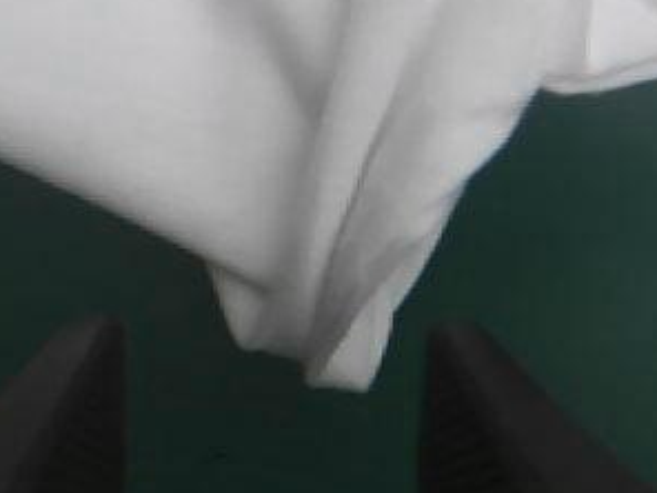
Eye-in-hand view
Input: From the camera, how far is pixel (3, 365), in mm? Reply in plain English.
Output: Pixel (3, 365) lies at roughly 185 mm from the camera.
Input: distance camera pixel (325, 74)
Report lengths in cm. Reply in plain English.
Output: Measured from the camera, pixel (325, 74) is 15.6 cm away.
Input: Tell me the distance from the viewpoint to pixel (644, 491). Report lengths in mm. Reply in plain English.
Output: Relative to the camera, pixel (644, 491) sits at a depth of 90 mm.
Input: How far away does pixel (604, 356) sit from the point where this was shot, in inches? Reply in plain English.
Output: From the viewpoint of this photo, pixel (604, 356) is 6.9 in away.
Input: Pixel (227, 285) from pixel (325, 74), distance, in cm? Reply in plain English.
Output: Measured point to point, pixel (227, 285) and pixel (325, 74) are 3.9 cm apart.
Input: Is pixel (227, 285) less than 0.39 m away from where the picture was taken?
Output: yes
